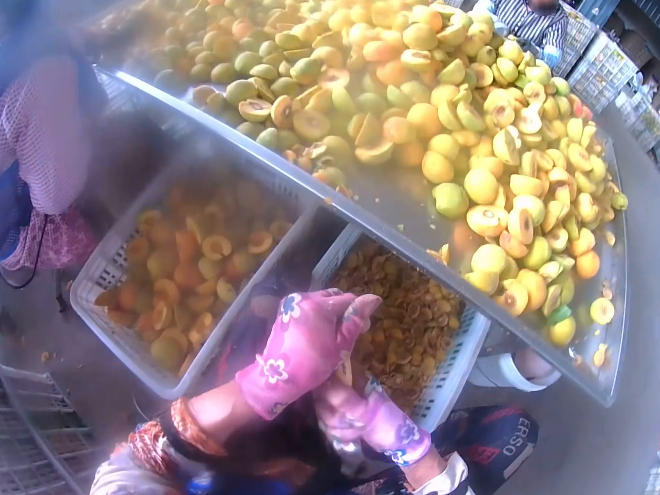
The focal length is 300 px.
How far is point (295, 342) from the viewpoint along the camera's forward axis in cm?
24.5

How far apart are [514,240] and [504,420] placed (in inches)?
10.92

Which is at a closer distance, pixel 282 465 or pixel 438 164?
pixel 282 465

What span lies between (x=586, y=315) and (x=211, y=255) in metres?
0.82

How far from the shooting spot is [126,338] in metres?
0.54

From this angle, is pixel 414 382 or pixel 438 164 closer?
pixel 438 164

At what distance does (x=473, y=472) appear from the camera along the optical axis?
0.913 ft

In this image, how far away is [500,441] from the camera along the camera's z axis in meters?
0.29

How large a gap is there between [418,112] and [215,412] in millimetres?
536

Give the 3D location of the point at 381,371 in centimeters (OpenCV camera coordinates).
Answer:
(11.2, 27.0, 60.9)

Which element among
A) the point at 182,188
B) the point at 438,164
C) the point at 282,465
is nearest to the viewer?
the point at 282,465

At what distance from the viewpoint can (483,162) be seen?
461mm

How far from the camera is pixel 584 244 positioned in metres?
0.45

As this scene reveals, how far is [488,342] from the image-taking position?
526 millimetres

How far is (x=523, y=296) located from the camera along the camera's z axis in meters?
0.39

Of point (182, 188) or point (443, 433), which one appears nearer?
point (443, 433)

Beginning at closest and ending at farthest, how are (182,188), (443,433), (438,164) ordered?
(443,433), (438,164), (182,188)

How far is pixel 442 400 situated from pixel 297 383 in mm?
388

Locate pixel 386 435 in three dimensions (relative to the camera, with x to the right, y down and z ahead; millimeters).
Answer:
(52, 180, 243)

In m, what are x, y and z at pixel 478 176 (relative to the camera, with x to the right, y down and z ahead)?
(0.252, -0.125, 0.458)

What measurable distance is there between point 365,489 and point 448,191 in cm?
48.2

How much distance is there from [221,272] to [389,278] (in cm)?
39.6

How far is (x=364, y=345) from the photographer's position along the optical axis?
61.8 centimetres
